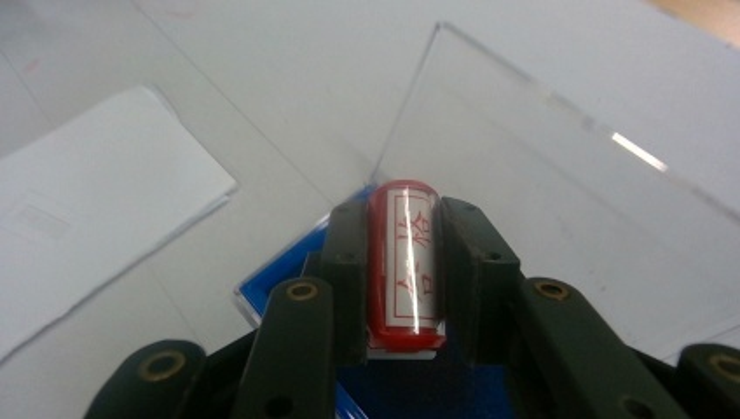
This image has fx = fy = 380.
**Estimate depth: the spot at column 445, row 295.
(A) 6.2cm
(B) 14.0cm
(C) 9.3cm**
(C)

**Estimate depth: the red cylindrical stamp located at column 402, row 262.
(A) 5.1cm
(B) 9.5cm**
(B)

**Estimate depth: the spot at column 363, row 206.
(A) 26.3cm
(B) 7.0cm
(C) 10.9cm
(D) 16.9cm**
(C)

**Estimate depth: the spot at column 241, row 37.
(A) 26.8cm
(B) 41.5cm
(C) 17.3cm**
(A)

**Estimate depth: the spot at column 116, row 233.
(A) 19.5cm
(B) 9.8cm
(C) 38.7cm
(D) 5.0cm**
(A)

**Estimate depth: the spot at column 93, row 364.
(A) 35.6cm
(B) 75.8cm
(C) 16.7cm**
(C)

